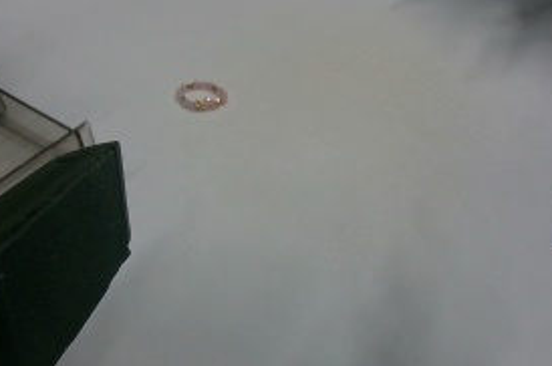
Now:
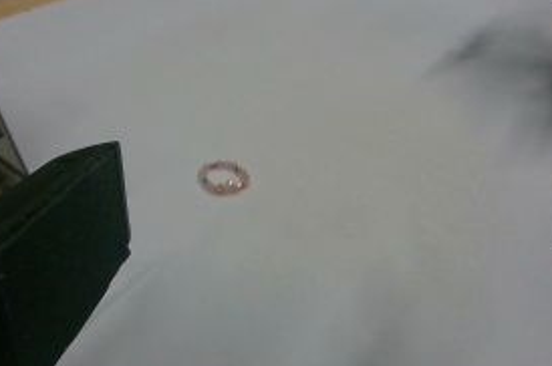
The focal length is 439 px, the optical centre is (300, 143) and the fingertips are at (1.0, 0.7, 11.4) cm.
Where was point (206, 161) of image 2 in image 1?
[182, 82]
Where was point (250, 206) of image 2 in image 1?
[231, 121]
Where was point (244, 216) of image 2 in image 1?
[226, 131]
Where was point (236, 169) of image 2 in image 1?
[214, 89]
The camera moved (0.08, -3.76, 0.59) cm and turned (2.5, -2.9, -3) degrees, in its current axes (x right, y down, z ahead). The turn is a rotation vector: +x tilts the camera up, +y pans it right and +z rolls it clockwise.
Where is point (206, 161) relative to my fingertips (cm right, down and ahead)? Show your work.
Match in image 1: (182, 82)
Lens distortion: small
Corrected for the turn = (182, 82) rotated by (-2.5, 2.9, 3) degrees = (209, 97)
Disparity in y = 97 − 161 = -64 px
Pixels from centre = 97 − 143 = -46 px
Depth = (focal length × move down − pixels from centre × move ahead) / disparity = (439 × (-3.76) − (-46) × 0.59) / (-64) = (-1650.64 − (-27.14)) / (-64) = -1623.5 / (-64) = 25.4 cm
Right of the camera = (x − centre x) × depth / focal length = (206 − 300) × 25.4 / 439 = -5.4 cm
Down from the camera = (y − centre y) × depth / focal length = (161 − 143) × 25.4 / 439 = 1.0 cm
Offset = (right, down, depth) − fingertips = (-5.4, 1.0, 25.4) − (1.0, 0.7, 11.4) = (-6.4, 0.3, 14.0) cm
Would closing now pinch that exact spot? no
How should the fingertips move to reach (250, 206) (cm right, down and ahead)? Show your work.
Match in image 1: (231, 121)
Lens distortion: small
Corrected for the turn = (231, 121) rotated by (-2.5, 2.9, 3) degrees = (254, 137)
Disparity in y = 137 − 206 = -69 px
Pixels from centre = 137 − 143 = -6 px
Depth = (focal length × move down − pixels from centre × move ahead) / disparity = (439 × (-3.76) − (-6) × 0.59) / (-69) = (-1650.64 − (-3.54)) / (-69) = -1647.1 / (-69) = 23.9 cm
Right of the camera = (x − centre x) × depth / focal length = (250 − 300) × 23.9 / 439 = -2.7 cm
Down from the camera = (y − centre y) × depth / focal length = (206 − 143) × 23.9 / 439 = 3.4 cm
Offset = (right, down, depth) − fingertips = (-2.7, 3.4, 23.9) − (1.0, 0.7, 11.4) = (-3.7, 2.7, 12.5) cm
Would closing now pinch that exact spot? no
